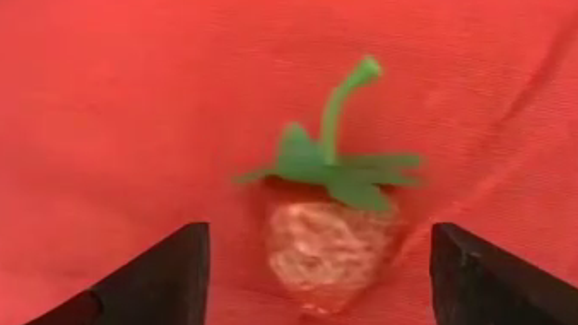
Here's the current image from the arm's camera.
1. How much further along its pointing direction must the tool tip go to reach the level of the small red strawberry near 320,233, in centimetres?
0.9 cm
